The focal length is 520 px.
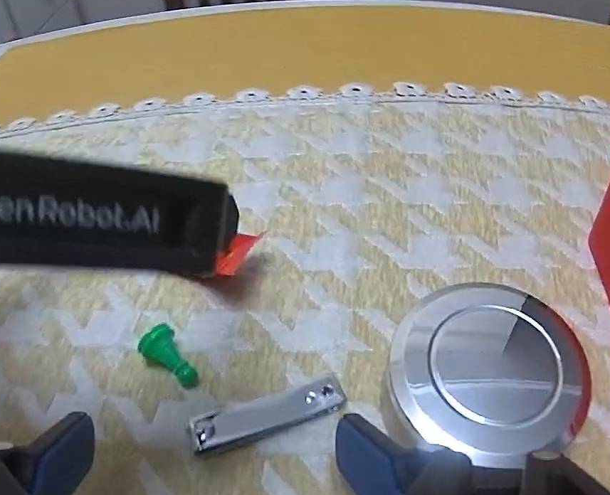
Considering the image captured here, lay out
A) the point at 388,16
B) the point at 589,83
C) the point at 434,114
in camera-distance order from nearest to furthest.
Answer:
the point at 434,114
the point at 589,83
the point at 388,16

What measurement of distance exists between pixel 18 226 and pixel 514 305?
16.7 cm

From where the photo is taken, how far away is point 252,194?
274mm

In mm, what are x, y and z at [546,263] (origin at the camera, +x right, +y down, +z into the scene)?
(115, 5, 233)

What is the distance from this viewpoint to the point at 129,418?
0.185 meters

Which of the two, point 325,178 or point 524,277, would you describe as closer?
point 524,277

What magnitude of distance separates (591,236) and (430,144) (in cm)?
10.6

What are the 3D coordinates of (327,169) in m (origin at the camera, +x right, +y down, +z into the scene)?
(0.012, -0.042, 0.285)

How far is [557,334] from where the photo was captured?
176mm

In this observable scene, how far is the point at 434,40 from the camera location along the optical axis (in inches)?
15.79

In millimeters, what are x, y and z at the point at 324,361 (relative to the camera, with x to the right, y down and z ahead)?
(8, 44, 202)

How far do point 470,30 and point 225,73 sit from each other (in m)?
0.215

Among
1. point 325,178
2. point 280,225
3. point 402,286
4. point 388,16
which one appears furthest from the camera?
point 388,16

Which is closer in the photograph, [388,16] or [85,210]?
[85,210]

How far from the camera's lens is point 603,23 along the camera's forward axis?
1.095 m

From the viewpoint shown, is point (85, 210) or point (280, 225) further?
point (280, 225)

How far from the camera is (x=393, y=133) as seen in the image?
308 mm

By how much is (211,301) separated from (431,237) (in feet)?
0.348

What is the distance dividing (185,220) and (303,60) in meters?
0.308

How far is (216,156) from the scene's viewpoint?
299 mm

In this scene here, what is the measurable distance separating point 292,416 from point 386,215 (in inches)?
4.59

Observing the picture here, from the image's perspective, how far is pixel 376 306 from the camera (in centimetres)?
21.9

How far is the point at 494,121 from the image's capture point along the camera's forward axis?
31.7cm
